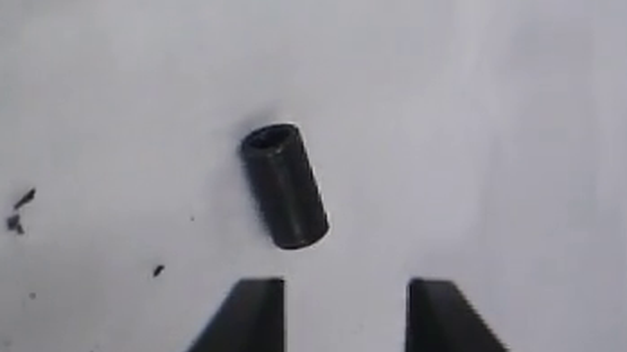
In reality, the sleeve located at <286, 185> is 18 mm wide.
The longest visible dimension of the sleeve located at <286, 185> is 36 mm.
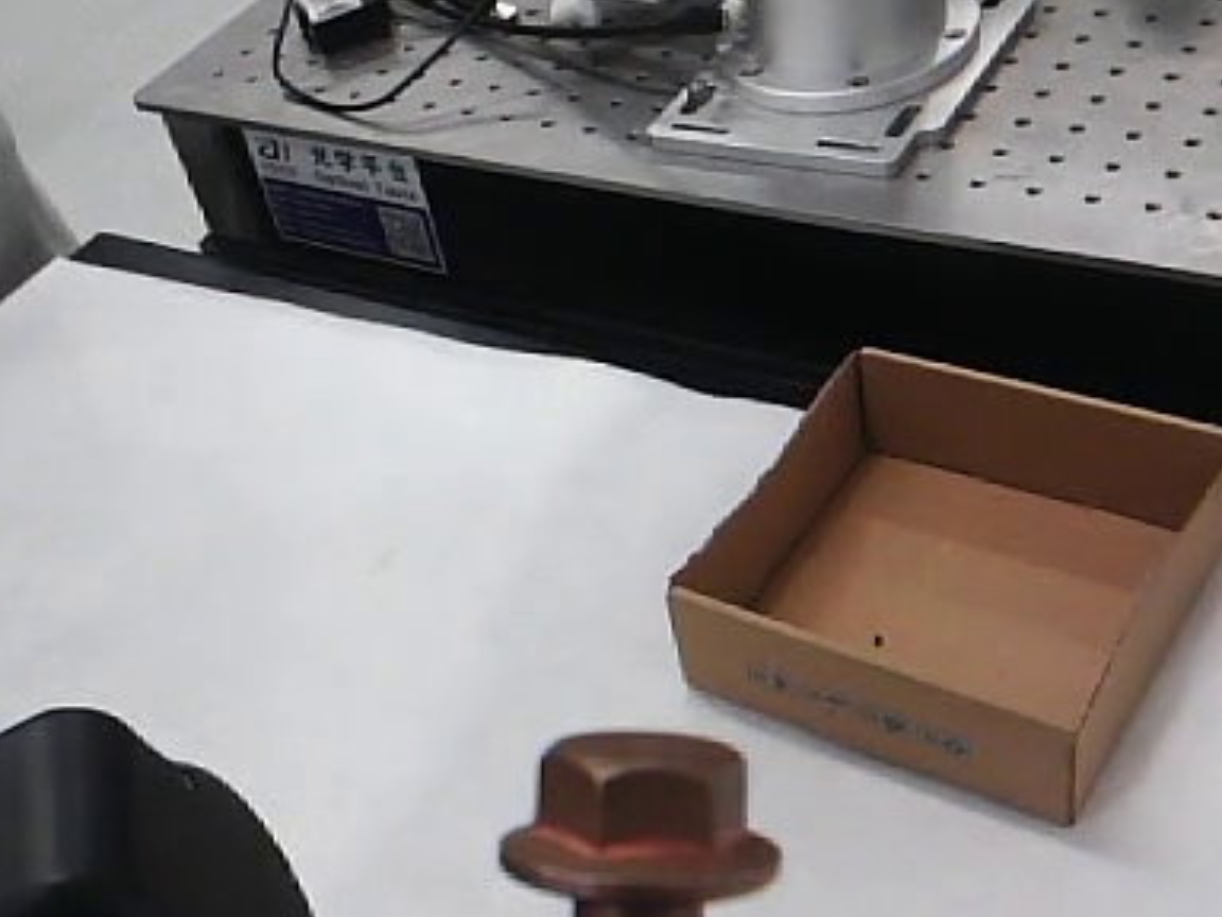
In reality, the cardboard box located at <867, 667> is 156 mm wide.
